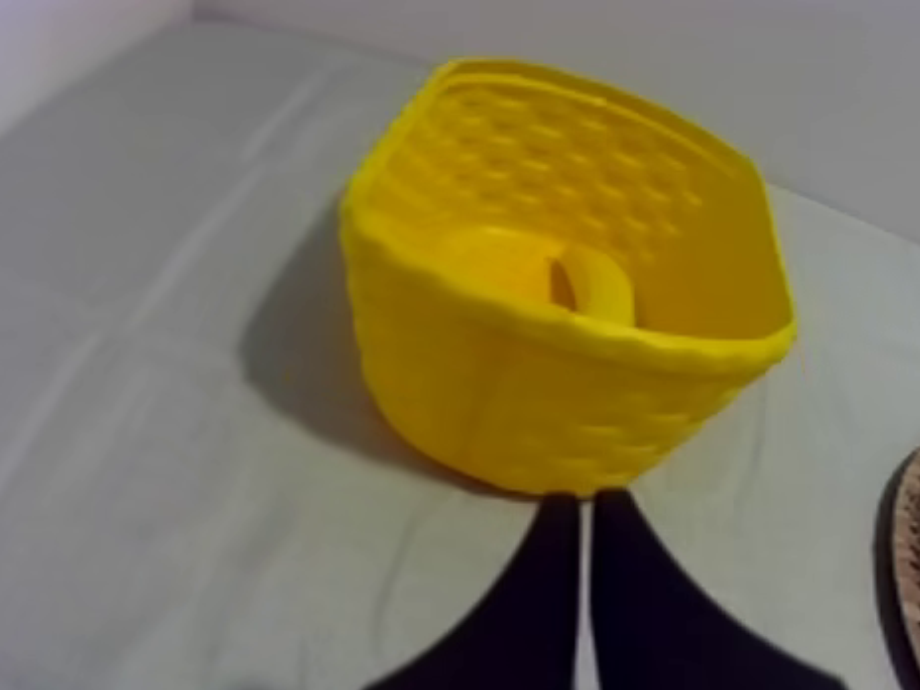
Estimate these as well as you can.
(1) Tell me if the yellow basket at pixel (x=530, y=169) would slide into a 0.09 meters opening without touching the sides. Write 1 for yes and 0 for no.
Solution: 0
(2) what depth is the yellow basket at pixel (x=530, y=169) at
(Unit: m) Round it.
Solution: 0.47 meters
